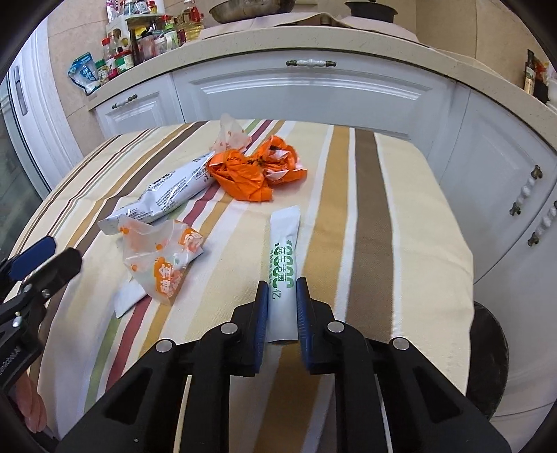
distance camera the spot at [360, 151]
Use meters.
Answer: 0.233 meters
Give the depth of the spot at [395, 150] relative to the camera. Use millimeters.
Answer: 237 millimeters
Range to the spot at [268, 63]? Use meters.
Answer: 0.401 meters
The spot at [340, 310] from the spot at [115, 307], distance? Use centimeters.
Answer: 16.4 centimeters
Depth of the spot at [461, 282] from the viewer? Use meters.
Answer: 0.116 meters
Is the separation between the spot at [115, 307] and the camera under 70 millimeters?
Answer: no
